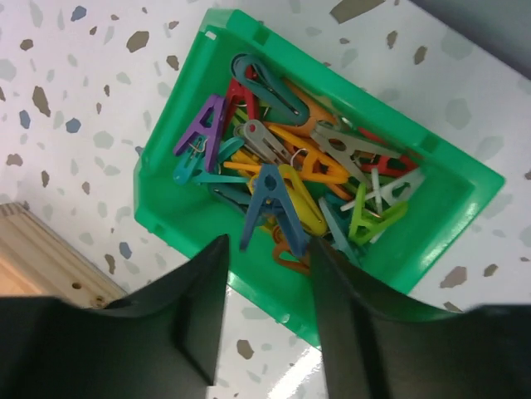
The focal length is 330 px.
How far must the end effector move forward until its tips are level with the red clip at <238, 93>? A rough figure will do. Spell it out.
Answer:
Eleven centimetres
In this wrist-cam shot, is the green bin at <183, 215> on the left or the right side of the fingers?
Answer:
Left
Which way must you shift to be aligned with the red clip at <238, 93>: left or right?
Answer:
Left
Would the gripper still be short of the green bin at <183, 215> after advancing 9 centimetres in the direction it points? Answer yes or no.
Answer:
No
